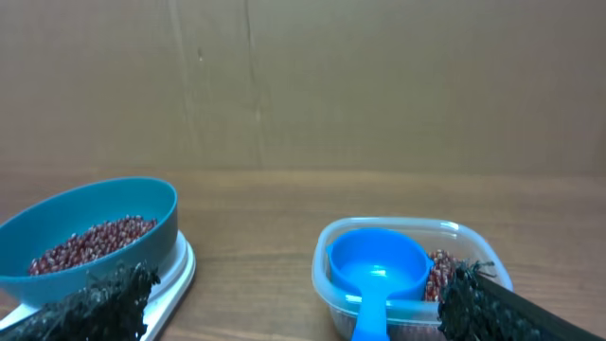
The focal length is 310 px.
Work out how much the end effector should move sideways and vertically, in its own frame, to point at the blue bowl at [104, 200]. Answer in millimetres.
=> left 242mm, then down 119mm
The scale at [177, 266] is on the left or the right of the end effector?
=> left
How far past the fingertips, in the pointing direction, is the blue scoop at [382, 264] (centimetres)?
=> 17.3cm
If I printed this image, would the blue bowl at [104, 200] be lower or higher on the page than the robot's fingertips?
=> higher
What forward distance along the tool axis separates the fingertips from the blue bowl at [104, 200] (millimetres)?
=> 251mm
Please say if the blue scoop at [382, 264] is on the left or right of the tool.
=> right
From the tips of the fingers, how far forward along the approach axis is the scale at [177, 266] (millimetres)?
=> 182mm
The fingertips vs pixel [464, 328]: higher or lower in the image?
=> higher
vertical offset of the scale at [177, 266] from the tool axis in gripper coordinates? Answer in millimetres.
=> down 160mm
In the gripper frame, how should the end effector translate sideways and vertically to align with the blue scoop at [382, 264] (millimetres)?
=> right 82mm, then down 147mm
